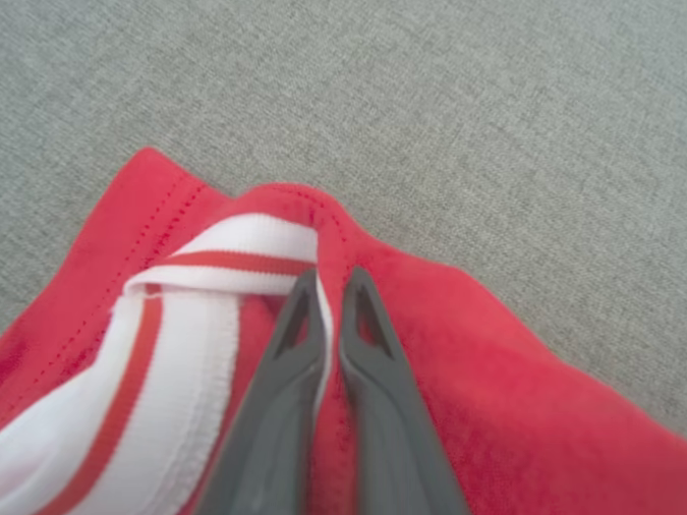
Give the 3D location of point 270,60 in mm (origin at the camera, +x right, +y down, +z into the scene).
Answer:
(-23, -61, 156)

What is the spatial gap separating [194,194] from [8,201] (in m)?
0.050

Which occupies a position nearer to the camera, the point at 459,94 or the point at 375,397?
the point at 375,397

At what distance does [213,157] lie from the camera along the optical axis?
0.144 meters

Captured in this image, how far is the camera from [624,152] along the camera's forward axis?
0.167 meters

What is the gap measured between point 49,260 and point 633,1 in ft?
0.743

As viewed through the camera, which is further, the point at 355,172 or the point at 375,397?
the point at 355,172

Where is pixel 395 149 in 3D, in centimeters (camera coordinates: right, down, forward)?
(1.6, -3.3, 15.3)

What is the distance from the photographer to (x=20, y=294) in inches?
5.09

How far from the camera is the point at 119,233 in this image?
0.436ft

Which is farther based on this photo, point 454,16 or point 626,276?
point 454,16

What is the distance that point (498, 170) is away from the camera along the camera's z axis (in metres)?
0.156

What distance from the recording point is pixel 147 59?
0.493 feet

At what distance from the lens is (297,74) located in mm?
156

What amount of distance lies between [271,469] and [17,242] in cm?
10.8

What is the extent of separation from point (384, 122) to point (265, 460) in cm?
11.6

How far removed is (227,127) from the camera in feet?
0.484
